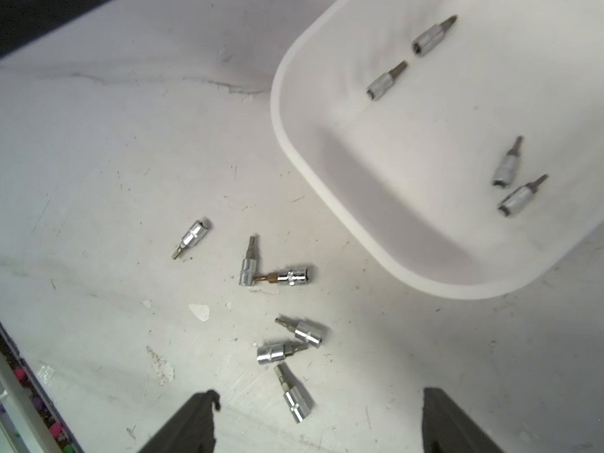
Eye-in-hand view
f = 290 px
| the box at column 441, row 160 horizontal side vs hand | Right |
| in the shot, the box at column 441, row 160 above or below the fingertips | Above |
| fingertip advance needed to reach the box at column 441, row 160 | 140 mm |
